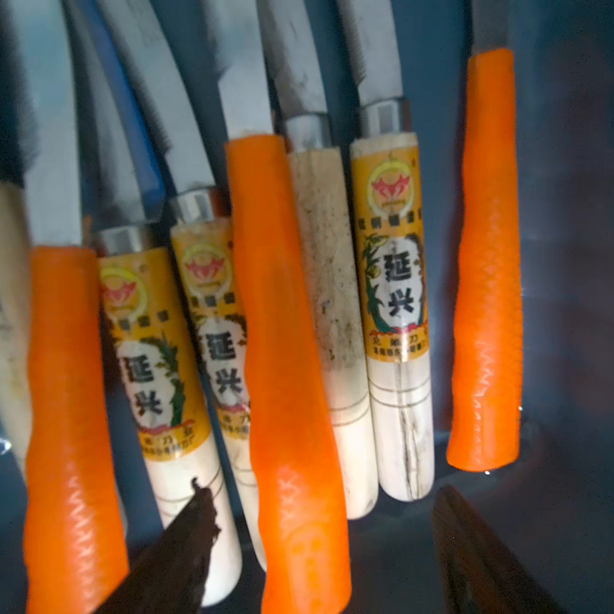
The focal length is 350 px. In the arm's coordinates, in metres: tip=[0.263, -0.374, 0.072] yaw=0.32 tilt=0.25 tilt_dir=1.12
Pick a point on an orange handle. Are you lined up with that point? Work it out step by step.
Orange handle: pixel (290, 371)
Where the gripper would land: (323, 490)
Gap right in the picture ≈ -0.007 m
Gap up in the picture ≈ 0.033 m
Picture right, in the arm's axes = (cos(yaw), sin(yaw)) = (cos(0.32), sin(0.32)) = (0.949, 0.315)
Picture up, in the arm's axes = (-sin(yaw), cos(yaw)) = (-0.315, 0.949)
Move = gap right × picture right + gap up × picture up = -0.007 × (0.949, 0.315) + 0.033 × (-0.315, 0.949) = (-0.017, 0.029) m
Goal = tip + move = (0.263, -0.374) + (-0.017, 0.029) = (0.246, -0.345) m
Length of the move = √((-0.017)² + 0.029²) = 0.034 m
Lined up (within 0.02 m)? 0.034 ≥ 0.02, so no
